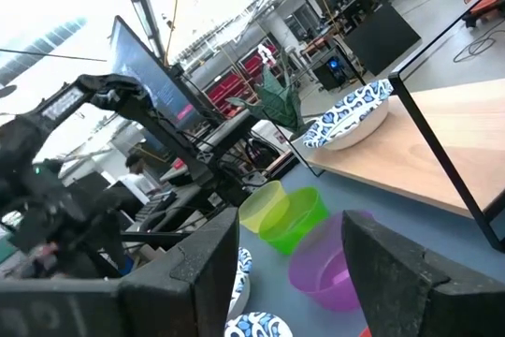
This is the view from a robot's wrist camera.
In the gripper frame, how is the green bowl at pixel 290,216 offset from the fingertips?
1.3 in right; 7.9 in down; 14.4 in forward
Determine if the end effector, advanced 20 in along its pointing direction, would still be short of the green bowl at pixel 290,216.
no
